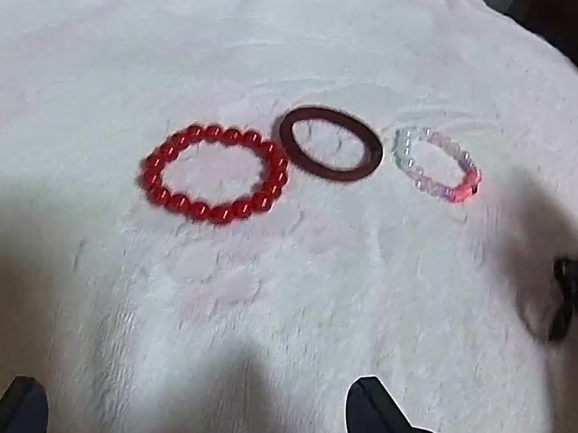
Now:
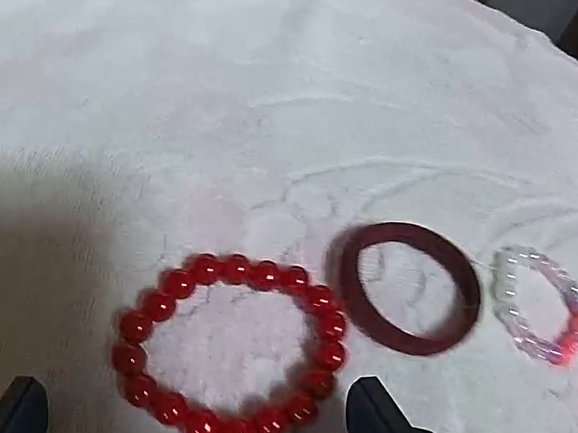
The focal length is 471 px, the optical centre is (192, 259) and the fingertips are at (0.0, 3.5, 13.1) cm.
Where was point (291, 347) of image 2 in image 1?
[252, 175]
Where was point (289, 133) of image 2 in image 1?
[250, 62]
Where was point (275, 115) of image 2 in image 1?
[240, 52]
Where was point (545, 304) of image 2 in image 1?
[442, 165]
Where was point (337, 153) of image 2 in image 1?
[282, 73]
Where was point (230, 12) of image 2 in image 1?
out of view
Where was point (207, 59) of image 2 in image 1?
[190, 19]
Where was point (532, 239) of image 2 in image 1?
[431, 125]
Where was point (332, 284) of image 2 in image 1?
[275, 139]
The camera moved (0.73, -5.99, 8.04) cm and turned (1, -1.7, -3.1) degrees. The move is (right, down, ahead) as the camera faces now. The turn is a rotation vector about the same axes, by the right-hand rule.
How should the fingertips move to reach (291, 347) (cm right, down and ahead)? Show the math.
Same point in image 1: (252, 175)
Lens distortion: small
With the camera's turn undone = (252, 175) rotated by (-1, 1.7, 3.1) degrees = (270, 187)
Parallax in y = 187 − 347 = -160 px
Pixels from centre = 187 − 259 = -72 px
Depth = (focal length × move down − pixels from centre × move ahead) / parallax = (471 × (-5.99) − (-72) × 8.04) / (-160) = (-2821.29 − (-578.88)) / (-160) = -2242.41 / (-160) = 14.0 cm
Right of the camera = (x − centre x) × depth / focal length = (291 − 192) × 14.0 / 471 = 2.9 cm
Down from the camera = (y − centre y) × depth / focal length = (347 − 259) × 14.0 / 471 = 2.6 cm
From the fingertips = (right, down, depth) − fingertips = (2.9, 2.6, 14.0) − (0.0, 3.5, 13.1) = (2.9, -0.9, 0.9) cm
Between the fingers? maybe
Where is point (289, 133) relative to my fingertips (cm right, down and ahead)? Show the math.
Same point in image 1: (250, 62)
Lens distortion: too large to triangulate
Estimated depth ≈ 18.6 cm
Right of the camera ≈ 4.0 cm
Down from the camera ≈ -5.2 cm
From the fingertips = (right, down, depth) − fingertips = (4.0, -5.2, 18.6) − (0.0, 3.5, 13.1) = (4.0, -8.7, 5.5) cm
Between the fingers? no
